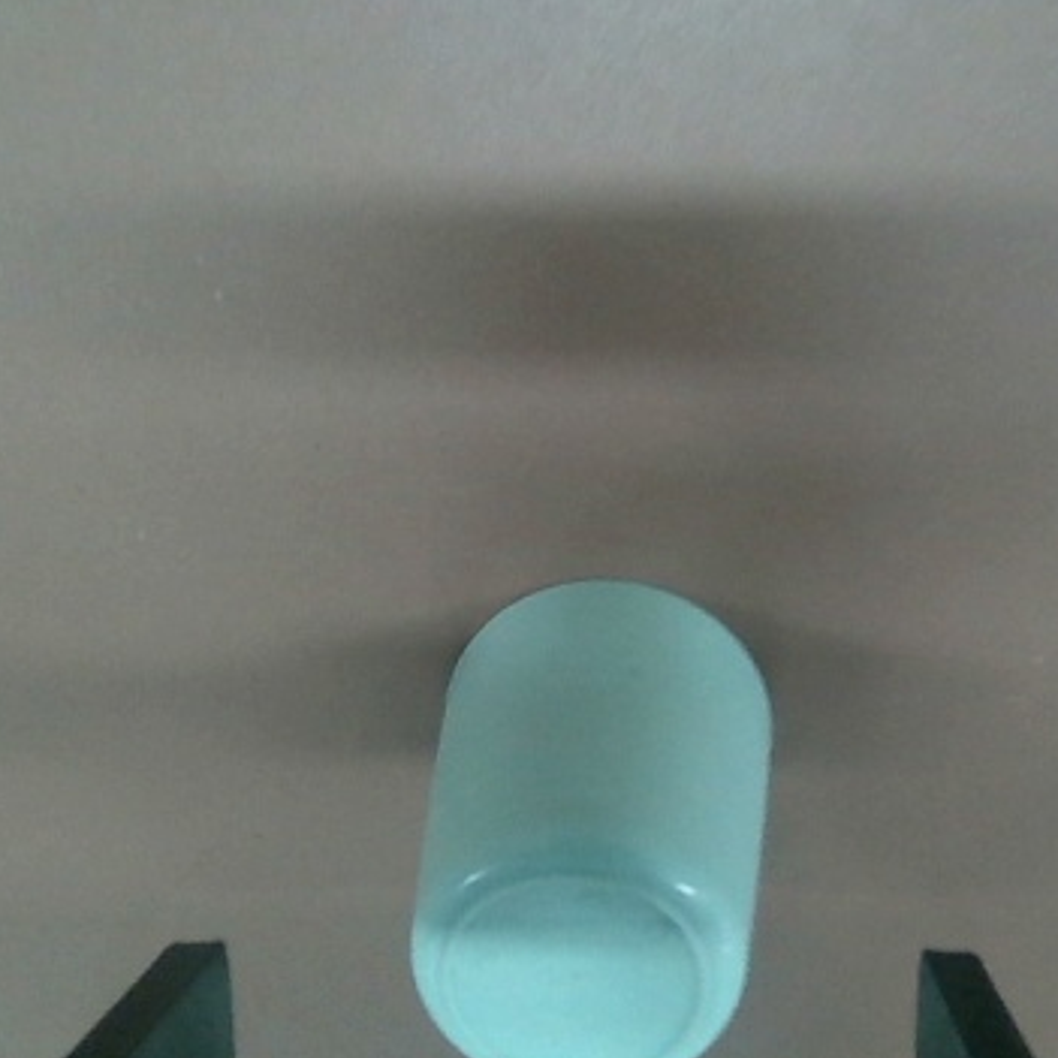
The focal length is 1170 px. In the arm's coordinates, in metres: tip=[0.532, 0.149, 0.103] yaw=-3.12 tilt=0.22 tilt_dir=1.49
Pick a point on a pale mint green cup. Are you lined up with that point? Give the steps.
Pale mint green cup: pixel (592, 842)
Where the gripper would land: (598, 875)
Error right in the picture: about -0.001 m
Error up in the picture: about 0.004 m
Picture right, in the arm's axes = (cos(yaw), sin(yaw)) = (cos(-3.12), sin(-3.12)) = (-1.000, -0.022)
Picture up, in the arm's axes = (-sin(yaw), cos(yaw)) = (0.022, -1.000)
Move = error right * picture right + error up * picture up = -0.001 * (-1.000, -0.022) + 0.004 * (0.022, -1.000) = (0.001, -0.004) m
New position = tip + move = (0.532, 0.149) + (0.001, -0.004) = (0.533, 0.145) m
Distance to move = sqrt(0.001^2 + (-0.004)^2) = 0.004 m
Lined up (within 0.02 m)? 0.004 < 0.02, so yes
